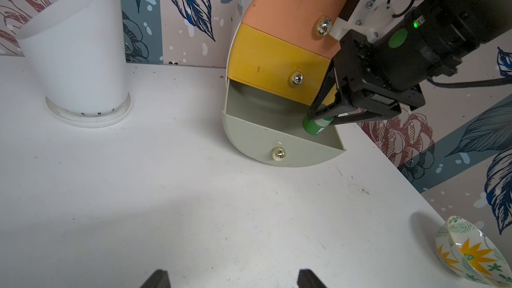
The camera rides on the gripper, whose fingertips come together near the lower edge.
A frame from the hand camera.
[request] Need the left-right offset of the round metal knob seen at (325, 22) wrt the fingertips. Tell me briefly.
[reply] Approximately 127mm to the right.
[request] vertical distance from gripper axis to the round metal knob seen at (325, 22) (gripper frame)? Tell me briefly.
[reply] Target offset 136mm up.
